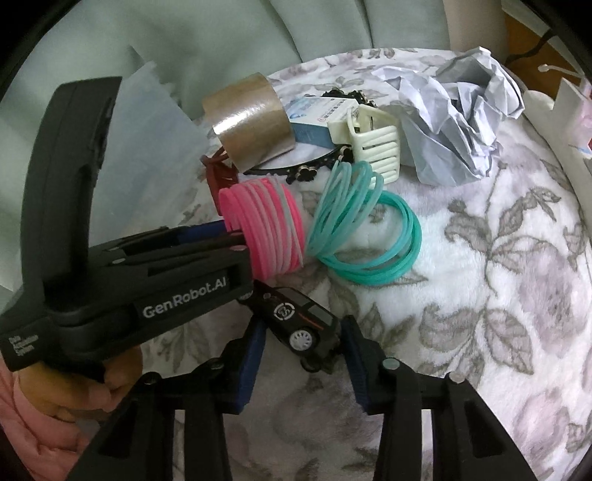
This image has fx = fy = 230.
Operator: How far off is the surface at (374, 115) from whoever took this picture?
Robot: 10.7cm
Operator: What distance is there between the surface at (284, 245) and the surface at (387, 129)?
Robot: 8.4cm
Operator: How far off is the floral blanket near (481, 259) from whoever took this picture?
Robot: 9.7cm
Operator: Estimate how far from the lens the black car near (302, 324) is.
Robot: 10.1cm
Operator: Estimate the camera's range to the surface at (410, 219).
Robot: 11.7cm
